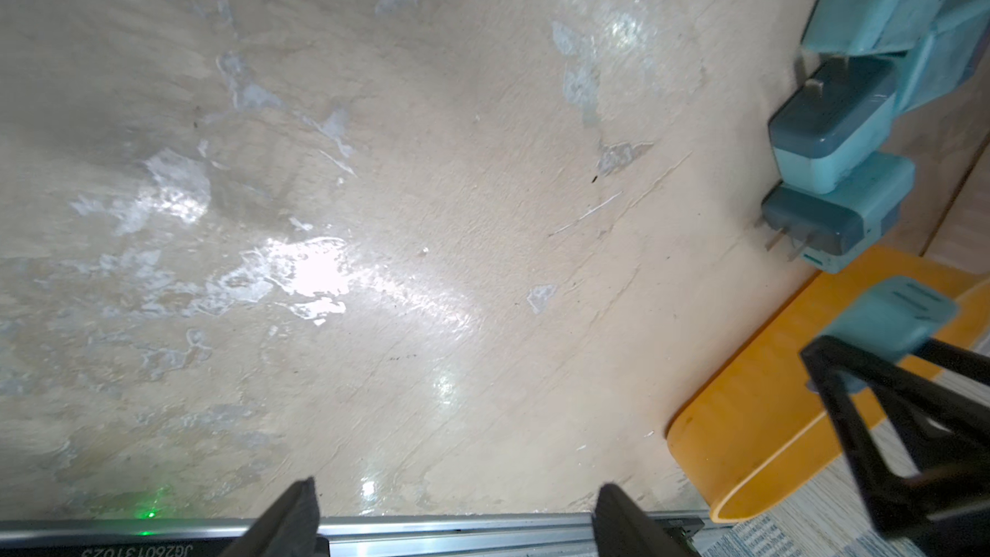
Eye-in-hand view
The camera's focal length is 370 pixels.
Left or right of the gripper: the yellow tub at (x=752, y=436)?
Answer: Right.
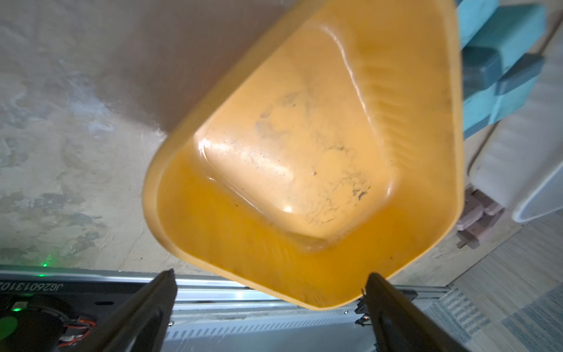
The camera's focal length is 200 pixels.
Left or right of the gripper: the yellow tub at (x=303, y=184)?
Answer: Right.
